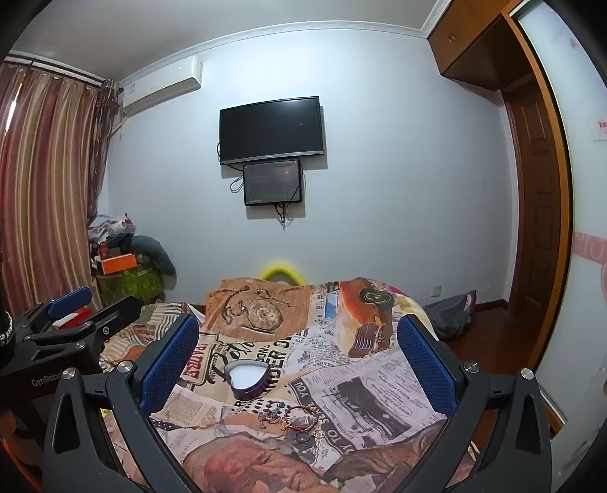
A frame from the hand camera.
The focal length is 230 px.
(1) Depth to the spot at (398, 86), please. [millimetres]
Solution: 1337
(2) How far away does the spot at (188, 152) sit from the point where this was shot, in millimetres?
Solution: 1605
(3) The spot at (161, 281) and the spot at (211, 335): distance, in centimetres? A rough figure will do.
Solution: 138
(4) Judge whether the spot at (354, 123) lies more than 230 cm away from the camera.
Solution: No
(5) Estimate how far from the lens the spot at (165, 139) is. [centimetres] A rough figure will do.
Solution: 160
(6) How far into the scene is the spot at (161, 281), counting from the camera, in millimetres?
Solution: 1770
